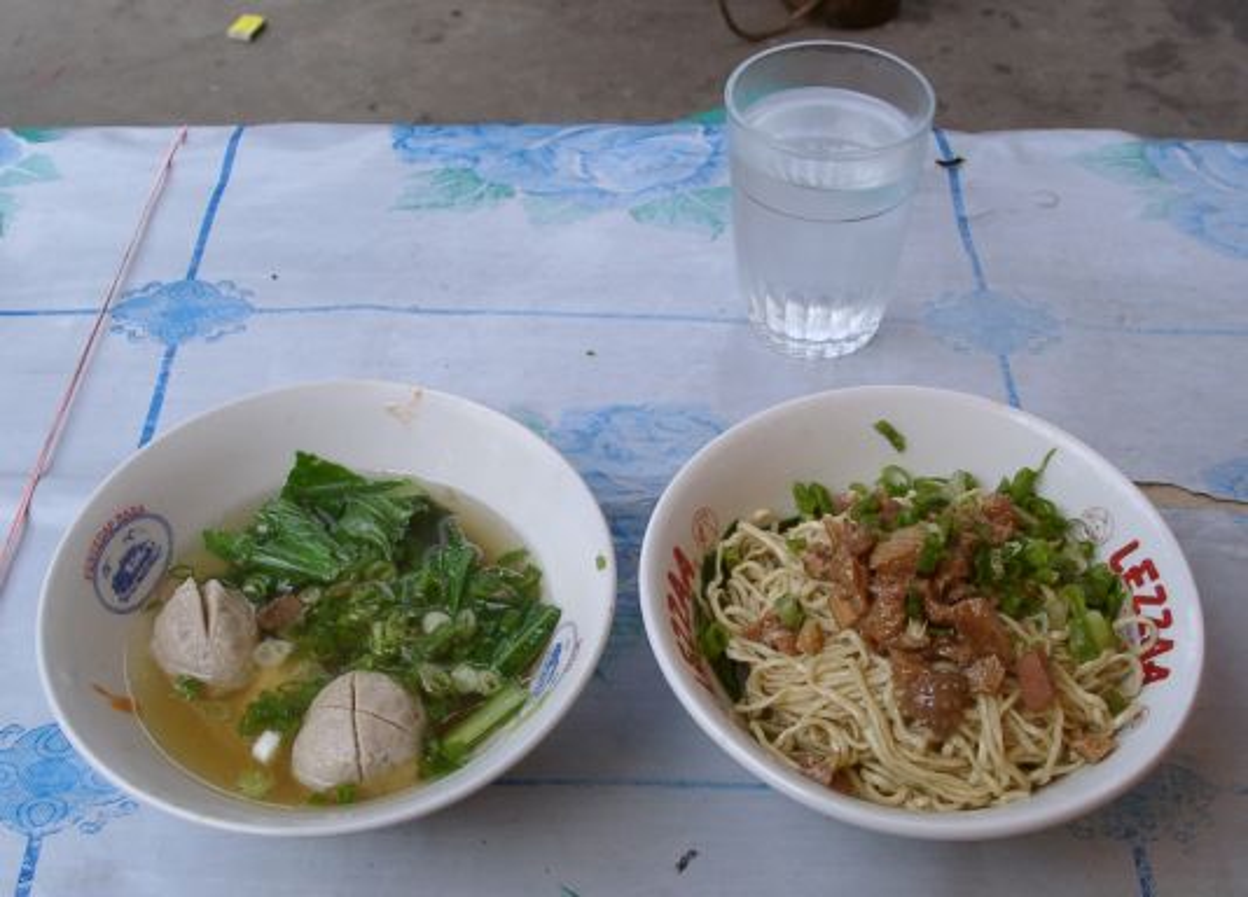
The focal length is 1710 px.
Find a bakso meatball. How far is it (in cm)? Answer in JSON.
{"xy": [356, 732], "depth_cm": 49.6}
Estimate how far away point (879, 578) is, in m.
0.52
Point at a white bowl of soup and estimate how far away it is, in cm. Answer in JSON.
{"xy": [323, 610], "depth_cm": 54.8}
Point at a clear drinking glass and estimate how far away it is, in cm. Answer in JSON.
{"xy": [823, 188], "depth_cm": 59.6}
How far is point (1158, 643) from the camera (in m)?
0.50
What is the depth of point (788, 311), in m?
0.64
